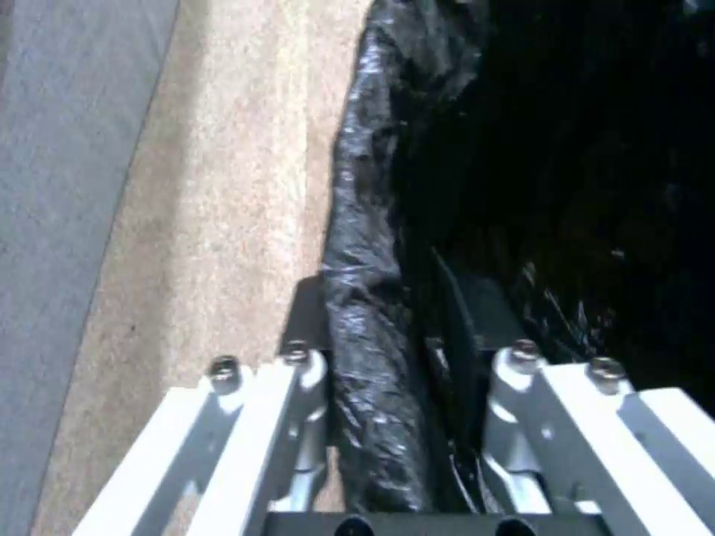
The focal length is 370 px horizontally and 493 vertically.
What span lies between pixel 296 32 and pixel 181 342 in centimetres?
33.2

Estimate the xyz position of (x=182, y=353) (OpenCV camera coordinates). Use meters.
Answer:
(-0.181, 0.064, 0.369)

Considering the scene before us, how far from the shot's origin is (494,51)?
5.49 inches

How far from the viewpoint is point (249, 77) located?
473 millimetres

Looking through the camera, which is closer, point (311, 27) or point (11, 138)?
point (11, 138)

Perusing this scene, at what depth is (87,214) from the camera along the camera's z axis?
37.0cm

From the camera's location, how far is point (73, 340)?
0.362 m

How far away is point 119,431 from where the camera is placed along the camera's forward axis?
347mm

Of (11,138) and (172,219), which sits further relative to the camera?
(172,219)

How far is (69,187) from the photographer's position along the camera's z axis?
34.5 centimetres

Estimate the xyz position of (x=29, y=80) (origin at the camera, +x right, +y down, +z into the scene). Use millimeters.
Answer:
(-271, -116, 295)

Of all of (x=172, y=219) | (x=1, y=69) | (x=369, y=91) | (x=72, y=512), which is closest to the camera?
(x=369, y=91)

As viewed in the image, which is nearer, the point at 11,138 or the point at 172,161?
the point at 11,138

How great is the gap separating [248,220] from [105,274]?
162mm

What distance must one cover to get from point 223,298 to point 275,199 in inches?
3.96

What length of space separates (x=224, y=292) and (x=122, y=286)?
11.4 centimetres

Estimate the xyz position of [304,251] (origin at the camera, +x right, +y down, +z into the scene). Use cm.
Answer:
(-6.0, -1.5, 39.4)

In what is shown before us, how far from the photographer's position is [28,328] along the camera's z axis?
1.018ft

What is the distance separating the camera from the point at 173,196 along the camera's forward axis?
1.393 ft

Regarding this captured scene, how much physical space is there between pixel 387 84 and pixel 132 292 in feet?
1.241

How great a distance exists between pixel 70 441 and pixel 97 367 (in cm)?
5.4

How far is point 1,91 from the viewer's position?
10.78 inches

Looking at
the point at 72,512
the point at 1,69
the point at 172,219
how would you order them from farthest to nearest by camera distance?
the point at 172,219 → the point at 72,512 → the point at 1,69
